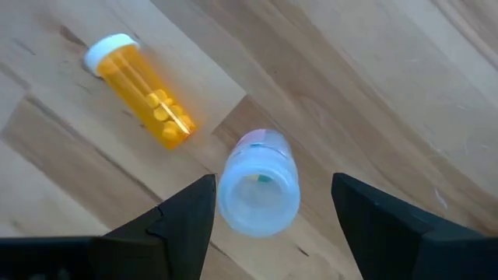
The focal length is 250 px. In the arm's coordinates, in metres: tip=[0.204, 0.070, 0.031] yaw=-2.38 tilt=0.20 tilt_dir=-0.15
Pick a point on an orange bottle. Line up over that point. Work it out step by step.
Orange bottle: pixel (144, 88)
Spot straight below the gripper: (278, 183)
Error right in the image ≈ -0.076 m
Error up in the image ≈ 0.039 m
Image right, in the arm's axes = (cos(yaw), sin(yaw)) = (cos(-2.38), sin(-2.38)) = (-0.724, -0.690)
Image up, in the arm's axes = (-sin(yaw), cos(yaw)) = (0.690, -0.724)
Move = error right × image right + error up × image up = -0.076 × (-0.724, -0.690) + 0.039 × (0.690, -0.724) = (0.082, 0.024) m
Goal = tip + move = (0.204, 0.070) + (0.082, 0.024) = (0.286, 0.094) m
Length of the move = √(0.082² + 0.024²) = 0.085 m
Lined up to begin with (within 0.02 m)? 0.085 ≥ 0.02, so no
